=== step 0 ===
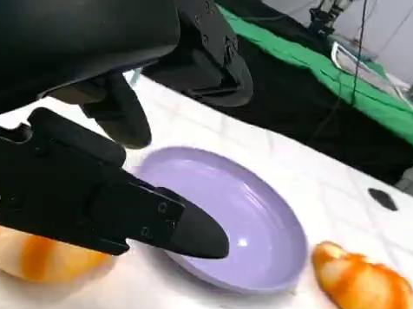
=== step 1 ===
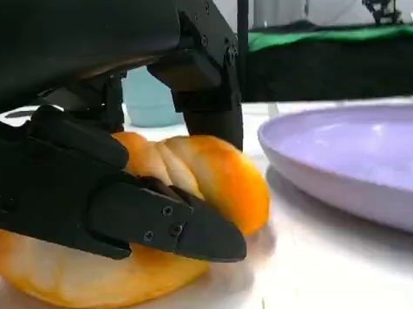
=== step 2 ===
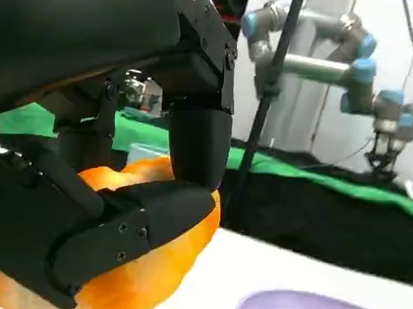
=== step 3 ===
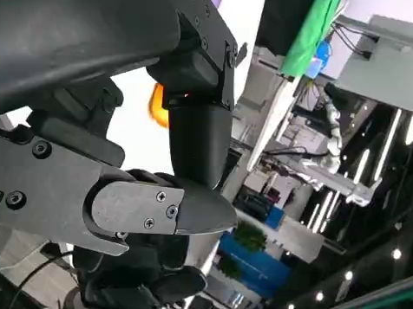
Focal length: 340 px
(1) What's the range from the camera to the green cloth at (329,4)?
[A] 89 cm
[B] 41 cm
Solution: A
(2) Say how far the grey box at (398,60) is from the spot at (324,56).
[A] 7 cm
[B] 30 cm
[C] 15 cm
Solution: B
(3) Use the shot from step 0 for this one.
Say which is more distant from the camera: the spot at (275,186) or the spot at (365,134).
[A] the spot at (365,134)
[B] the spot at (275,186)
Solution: A
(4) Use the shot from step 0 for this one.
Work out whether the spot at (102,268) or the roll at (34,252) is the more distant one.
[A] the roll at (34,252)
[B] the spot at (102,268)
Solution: B
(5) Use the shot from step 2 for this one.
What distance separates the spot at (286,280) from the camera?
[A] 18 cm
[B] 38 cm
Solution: B
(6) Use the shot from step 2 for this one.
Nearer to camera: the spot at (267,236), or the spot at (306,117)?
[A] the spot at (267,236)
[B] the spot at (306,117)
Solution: A
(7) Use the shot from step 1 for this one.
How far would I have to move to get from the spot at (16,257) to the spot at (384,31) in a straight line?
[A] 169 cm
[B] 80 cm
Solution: B
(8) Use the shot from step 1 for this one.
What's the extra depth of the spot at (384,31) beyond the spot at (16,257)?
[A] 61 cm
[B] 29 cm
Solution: A
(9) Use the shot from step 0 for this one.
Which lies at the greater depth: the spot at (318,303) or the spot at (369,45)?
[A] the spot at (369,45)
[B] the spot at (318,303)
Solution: A
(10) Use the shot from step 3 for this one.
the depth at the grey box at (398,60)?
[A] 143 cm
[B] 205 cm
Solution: A
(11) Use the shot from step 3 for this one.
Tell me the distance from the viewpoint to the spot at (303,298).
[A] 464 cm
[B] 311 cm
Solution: A
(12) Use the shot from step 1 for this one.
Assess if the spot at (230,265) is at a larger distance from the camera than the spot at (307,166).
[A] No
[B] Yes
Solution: A
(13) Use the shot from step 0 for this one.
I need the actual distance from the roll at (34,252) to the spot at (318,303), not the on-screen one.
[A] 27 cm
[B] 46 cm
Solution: A
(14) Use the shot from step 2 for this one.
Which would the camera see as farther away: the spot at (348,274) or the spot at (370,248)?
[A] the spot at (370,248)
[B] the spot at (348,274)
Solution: A
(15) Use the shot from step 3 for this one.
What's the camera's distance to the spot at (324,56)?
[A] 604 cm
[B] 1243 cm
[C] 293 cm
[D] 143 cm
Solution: D
